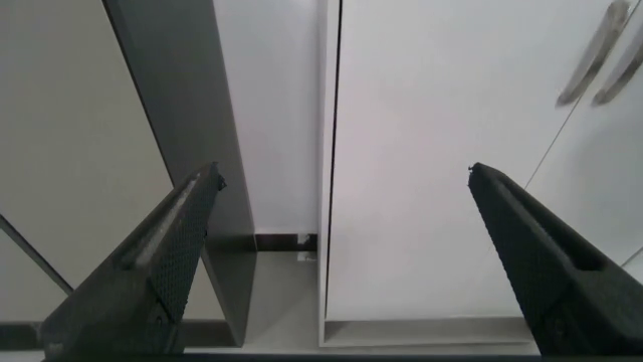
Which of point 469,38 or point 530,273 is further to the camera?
point 469,38

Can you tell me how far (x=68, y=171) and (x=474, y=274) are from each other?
1.496ft

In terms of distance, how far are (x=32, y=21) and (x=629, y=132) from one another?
477mm

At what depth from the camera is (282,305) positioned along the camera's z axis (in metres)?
0.62

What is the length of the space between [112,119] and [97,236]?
159 millimetres

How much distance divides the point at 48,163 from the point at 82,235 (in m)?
0.10

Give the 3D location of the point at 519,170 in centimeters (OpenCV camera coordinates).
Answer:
(18.6, -1.6, 30.8)

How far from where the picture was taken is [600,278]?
0.245ft

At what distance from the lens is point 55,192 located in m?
0.32

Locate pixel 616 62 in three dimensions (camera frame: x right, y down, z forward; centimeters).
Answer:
(22.5, -9.5, 24.9)

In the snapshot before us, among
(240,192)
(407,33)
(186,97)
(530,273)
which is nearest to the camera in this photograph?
(530,273)

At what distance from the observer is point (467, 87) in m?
0.26

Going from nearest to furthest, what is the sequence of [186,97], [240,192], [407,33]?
1. [407,33]
2. [186,97]
3. [240,192]

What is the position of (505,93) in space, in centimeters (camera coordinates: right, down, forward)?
(14.6, -7.4, 25.9)

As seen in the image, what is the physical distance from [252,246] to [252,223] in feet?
0.15

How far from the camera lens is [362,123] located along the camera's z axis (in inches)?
10.86

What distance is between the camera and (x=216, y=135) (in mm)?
419

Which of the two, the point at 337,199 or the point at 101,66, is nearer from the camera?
the point at 101,66

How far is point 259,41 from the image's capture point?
43.4cm

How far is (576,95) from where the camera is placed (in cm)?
26.2

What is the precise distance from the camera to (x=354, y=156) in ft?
0.97

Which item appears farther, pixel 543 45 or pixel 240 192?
pixel 240 192

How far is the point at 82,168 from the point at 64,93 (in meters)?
0.07
